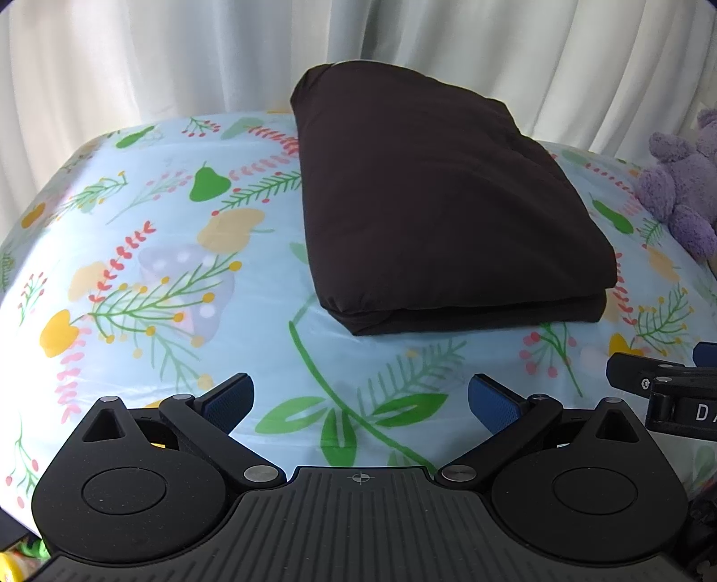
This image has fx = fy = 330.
Range to the point at (440, 487)? 0.057 m.
Is the point at (453, 23) less than 0.2 m out from the lens? (yes/no) No.
Give me the depth of the point at (334, 372). 0.261 m.
